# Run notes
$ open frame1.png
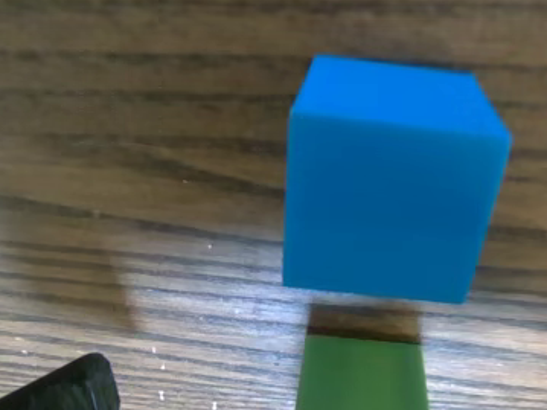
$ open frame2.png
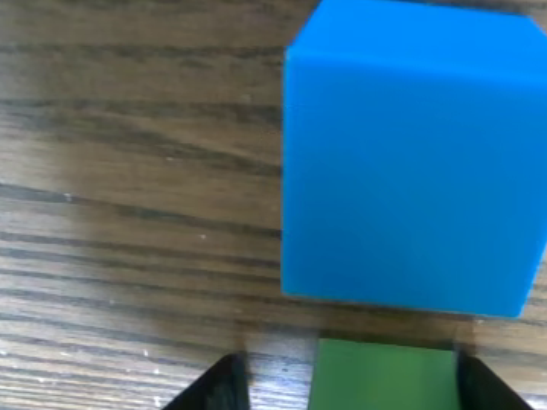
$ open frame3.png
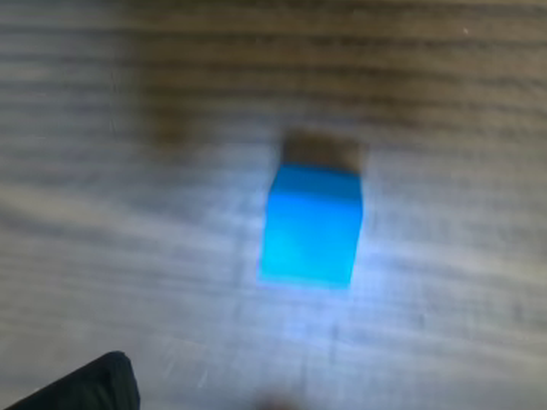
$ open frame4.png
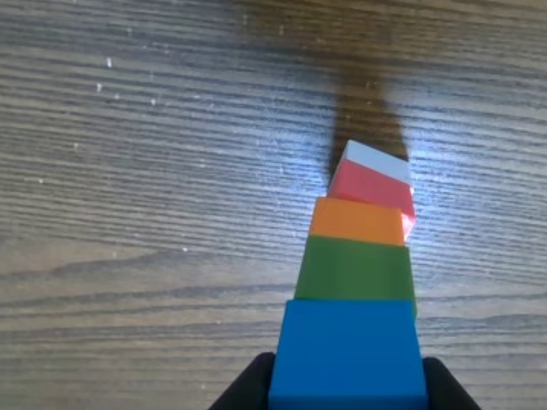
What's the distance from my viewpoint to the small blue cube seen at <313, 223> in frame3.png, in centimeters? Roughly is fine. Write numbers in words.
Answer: Fourteen centimetres.
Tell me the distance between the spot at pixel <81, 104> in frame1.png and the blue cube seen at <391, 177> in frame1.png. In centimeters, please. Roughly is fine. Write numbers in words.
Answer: Six centimetres.
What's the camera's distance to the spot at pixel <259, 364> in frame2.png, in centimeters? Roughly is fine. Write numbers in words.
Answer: Ten centimetres.
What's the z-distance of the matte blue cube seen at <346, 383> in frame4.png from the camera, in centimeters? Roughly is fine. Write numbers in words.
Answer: Eight centimetres.
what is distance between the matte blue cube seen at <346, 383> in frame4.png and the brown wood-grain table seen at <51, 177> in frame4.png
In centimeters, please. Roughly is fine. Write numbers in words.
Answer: Eighteen centimetres.
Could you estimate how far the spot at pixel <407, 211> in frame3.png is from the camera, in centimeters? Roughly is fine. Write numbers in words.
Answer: Sixteen centimetres.
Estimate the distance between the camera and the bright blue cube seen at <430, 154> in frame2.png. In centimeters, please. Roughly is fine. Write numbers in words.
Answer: Four centimetres.
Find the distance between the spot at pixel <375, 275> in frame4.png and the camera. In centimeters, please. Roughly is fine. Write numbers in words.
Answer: Eleven centimetres.
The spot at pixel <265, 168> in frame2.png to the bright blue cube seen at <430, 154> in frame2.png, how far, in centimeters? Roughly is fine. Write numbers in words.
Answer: Four centimetres.
